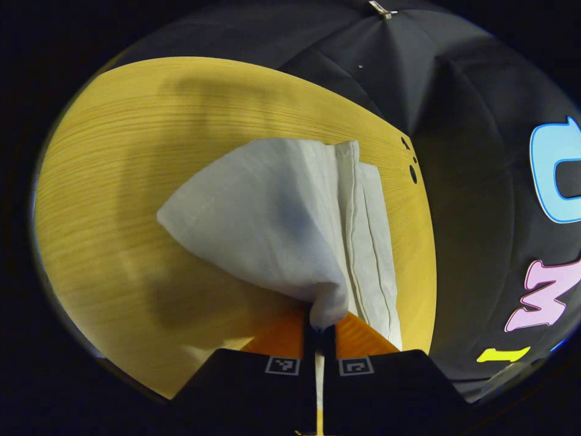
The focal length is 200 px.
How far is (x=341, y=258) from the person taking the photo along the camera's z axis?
17.4cm

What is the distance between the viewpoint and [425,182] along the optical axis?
1.699 feet

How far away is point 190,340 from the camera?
83 millimetres

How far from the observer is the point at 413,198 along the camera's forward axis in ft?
1.293

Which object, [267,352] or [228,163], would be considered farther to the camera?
[228,163]

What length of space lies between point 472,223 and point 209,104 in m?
0.657

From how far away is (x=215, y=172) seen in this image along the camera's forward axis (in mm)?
113

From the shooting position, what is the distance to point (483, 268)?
34.8 centimetres

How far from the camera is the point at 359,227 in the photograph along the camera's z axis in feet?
0.648

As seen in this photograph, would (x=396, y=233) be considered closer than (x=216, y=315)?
No

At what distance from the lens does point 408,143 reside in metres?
0.481

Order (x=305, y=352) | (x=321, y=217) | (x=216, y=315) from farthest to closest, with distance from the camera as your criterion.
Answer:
1. (x=321, y=217)
2. (x=216, y=315)
3. (x=305, y=352)

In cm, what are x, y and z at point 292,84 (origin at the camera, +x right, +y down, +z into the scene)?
(-0.6, -17.3, 17.3)

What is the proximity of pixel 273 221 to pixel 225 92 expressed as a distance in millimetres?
127

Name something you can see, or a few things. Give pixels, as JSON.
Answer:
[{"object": "table", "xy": [115, 181]}]

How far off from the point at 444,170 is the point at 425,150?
100mm

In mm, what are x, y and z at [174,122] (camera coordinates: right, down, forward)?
(-79, -70, 96)

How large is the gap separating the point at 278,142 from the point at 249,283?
4.68 inches
